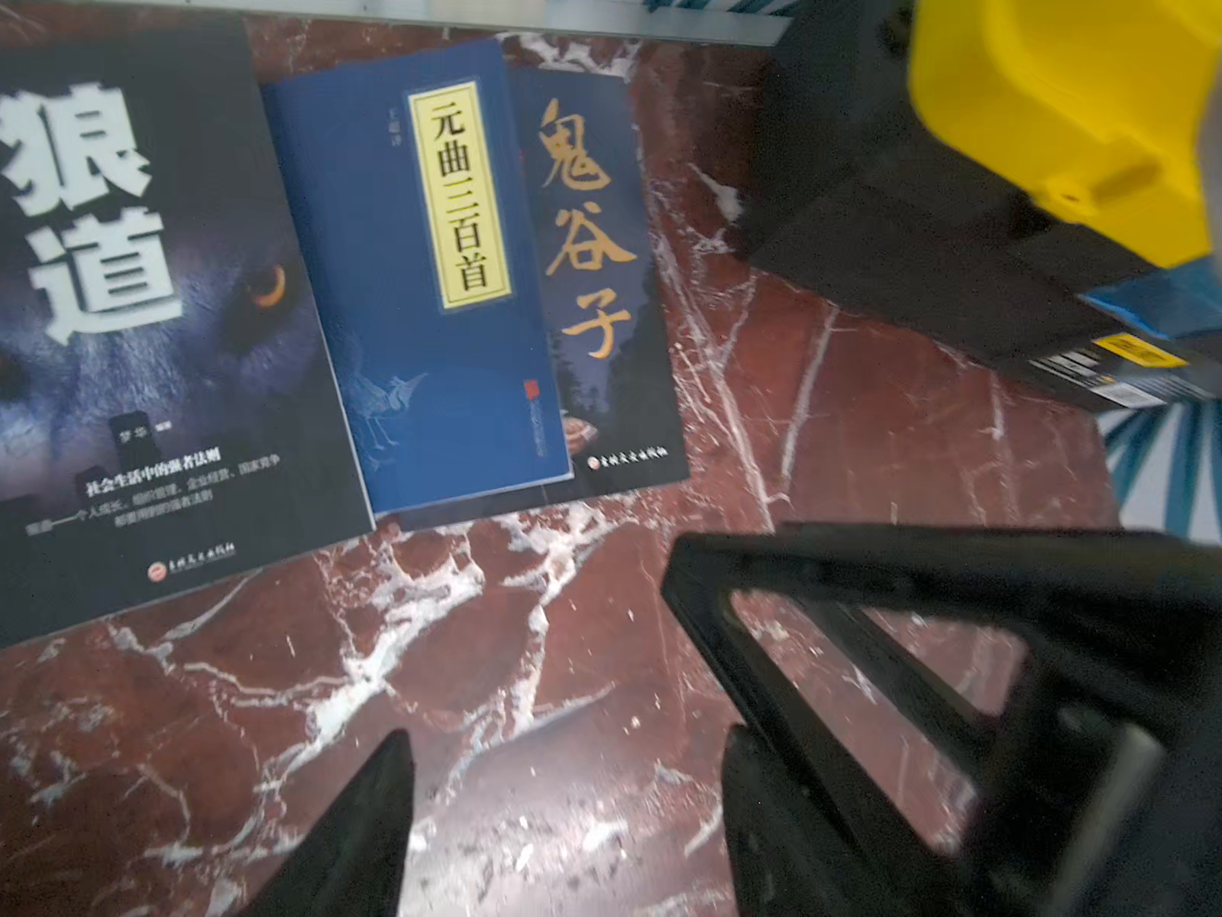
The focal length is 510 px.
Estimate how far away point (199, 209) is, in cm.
20.7
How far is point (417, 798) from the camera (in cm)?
23.3
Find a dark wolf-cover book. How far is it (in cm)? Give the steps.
Location: (96, 334)
Endpoints: (26, 45), (171, 596)
Size in the image = sqrt((171 - 26)^2 + (596 - 45)^2) = 570 px
True size: about 20.9 cm
Distance from the camera = focal length * true size / size in the image = 510 * 20.9 / 570 = 18.7 cm
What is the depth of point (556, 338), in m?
0.257
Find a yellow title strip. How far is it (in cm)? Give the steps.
Location: (462, 196)
Endpoints: (441, 88), (477, 303)
Size in the image = sqrt((477 - 441)^2 + (303 - 88)^2) = 218 px
True size: about 9.2 cm
Distance from the camera = focal length * true size / size in the image = 510 * 9.2 / 218 = 21.5 cm
